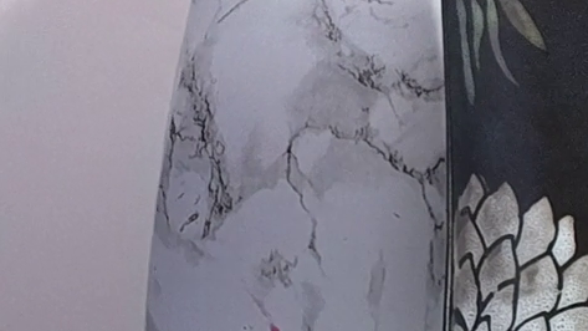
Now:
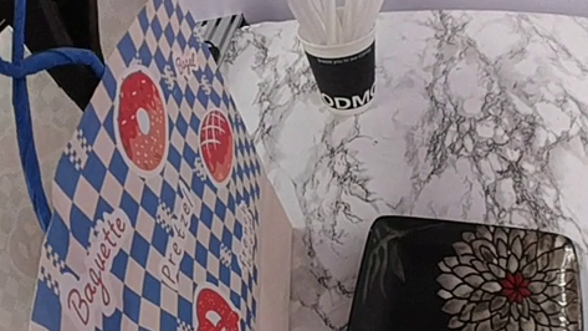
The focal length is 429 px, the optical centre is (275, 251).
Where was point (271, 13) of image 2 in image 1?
out of view
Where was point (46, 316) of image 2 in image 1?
moved
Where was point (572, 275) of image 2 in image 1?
out of view
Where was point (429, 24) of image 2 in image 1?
out of view
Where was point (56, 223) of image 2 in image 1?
moved
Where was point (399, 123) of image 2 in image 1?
out of view
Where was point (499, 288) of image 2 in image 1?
out of view
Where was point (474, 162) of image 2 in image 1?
out of view
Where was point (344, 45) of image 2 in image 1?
out of view
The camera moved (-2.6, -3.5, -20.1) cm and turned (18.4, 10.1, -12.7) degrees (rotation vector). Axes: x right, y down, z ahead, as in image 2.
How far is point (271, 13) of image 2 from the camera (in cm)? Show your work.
Same point in image 1: out of view, so can't triangulate
Depth by eye ≈ 69.7 cm
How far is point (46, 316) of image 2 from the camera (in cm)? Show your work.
Same point in image 1: it moved, so can't triangulate
Depth by eye ≈ 10.4 cm
